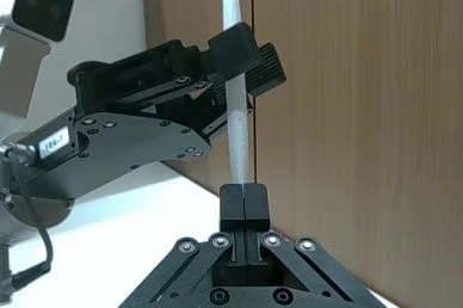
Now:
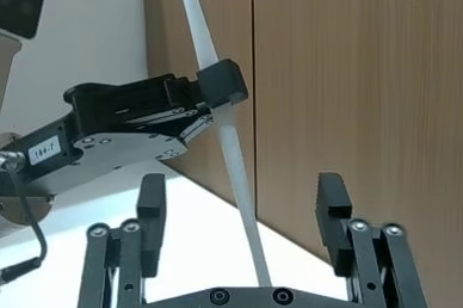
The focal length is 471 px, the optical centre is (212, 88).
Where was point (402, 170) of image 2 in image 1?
[402, 169]
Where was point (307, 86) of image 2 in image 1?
[307, 86]
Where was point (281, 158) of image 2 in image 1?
[281, 158]
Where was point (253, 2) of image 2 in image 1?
[253, 3]
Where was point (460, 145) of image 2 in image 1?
[459, 144]
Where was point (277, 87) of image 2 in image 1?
[277, 87]
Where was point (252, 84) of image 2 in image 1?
hidden
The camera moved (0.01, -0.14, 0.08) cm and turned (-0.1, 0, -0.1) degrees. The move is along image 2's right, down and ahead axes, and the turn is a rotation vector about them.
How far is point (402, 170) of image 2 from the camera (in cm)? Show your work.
Same point in image 1: (402, 169)
Lens distortion: small
Corrected for the turn = (402, 169) rotated by (0.1, 0, 0.1) degrees = (402, 168)
Disparity in y = 168 - 170 = -2 px, too small to triangulate
Depth: about 45.8 cm
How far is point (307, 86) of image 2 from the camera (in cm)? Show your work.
Same point in image 1: (307, 86)
Lens distortion: small
Corrected for the turn = (307, 86) rotated by (0.1, 0, 0.1) degrees = (307, 85)
Disparity in y = 85 - 86 = -1 px, too small to triangulate
Depth: about 55.8 cm
